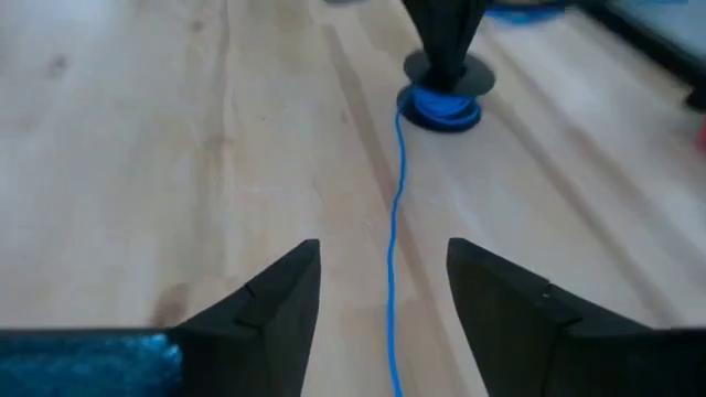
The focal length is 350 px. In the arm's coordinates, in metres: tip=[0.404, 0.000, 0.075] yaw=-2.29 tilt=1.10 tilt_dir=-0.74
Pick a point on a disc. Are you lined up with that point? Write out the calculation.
Disc: pixel (444, 105)
Where the gripper would land if it went straight down: (366, 348)
Gap right in the picture ~ 0.057 m
Gap up in the picture ~ 0.166 m
Picture right, in the arm's axes = (cos(yaw), sin(yaw)) = (cos(-2.29), sin(-2.29)) = (-0.659, -0.752)
Picture up, in the arm's axes = (-sin(yaw), cos(yaw)) = (0.752, -0.659)
Move = gap right * picture right + gap up * picture up = 0.057 * (-0.659, -0.752) + 0.166 * (0.752, -0.659) = (0.087, -0.152) m
New position = tip + move = (0.404, 0.000) + (0.087, -0.152) = (0.491, -0.152) m
Distance to move = sqrt(0.087**2 + (-0.152)**2) = 0.175 m
Lined up (within 0.02 m)? 0.175 >= 0.02, so no
